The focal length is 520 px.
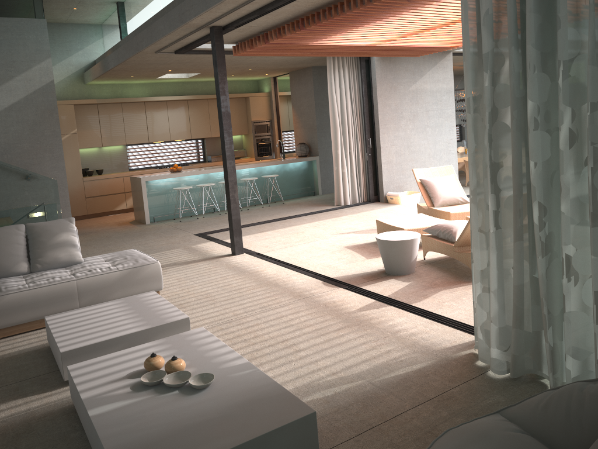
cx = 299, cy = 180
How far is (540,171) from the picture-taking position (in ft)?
9.11

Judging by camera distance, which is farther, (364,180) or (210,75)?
(210,75)

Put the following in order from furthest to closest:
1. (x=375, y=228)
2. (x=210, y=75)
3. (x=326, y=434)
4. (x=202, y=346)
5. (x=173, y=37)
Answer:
1. (x=210, y=75)
2. (x=375, y=228)
3. (x=173, y=37)
4. (x=202, y=346)
5. (x=326, y=434)

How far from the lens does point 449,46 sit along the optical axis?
29.2ft

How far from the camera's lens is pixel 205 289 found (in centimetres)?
541

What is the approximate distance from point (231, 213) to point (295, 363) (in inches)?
134

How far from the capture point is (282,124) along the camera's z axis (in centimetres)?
1403

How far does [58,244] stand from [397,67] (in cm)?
730

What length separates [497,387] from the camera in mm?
3017

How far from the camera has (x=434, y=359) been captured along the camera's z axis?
135 inches

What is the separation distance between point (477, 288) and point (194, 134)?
1029 centimetres

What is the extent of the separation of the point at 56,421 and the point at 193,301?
206cm

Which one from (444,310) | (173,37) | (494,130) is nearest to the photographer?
(494,130)

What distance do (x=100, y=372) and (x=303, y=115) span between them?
9.67 m

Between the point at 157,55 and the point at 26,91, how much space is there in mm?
2378

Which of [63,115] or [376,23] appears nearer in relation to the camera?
[376,23]

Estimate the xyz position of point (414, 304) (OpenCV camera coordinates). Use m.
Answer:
(1.01, 1.08, 4.51)

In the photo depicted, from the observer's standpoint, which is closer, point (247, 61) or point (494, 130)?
point (494, 130)

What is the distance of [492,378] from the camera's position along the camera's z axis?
10.2ft

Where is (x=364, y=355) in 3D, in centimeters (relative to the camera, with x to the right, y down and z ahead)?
(45, 121, 357)

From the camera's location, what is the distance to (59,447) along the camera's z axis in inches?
109

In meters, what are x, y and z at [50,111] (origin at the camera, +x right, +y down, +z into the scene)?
(-4.29, -1.19, 8.91)

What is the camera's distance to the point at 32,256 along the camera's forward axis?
16.8 ft
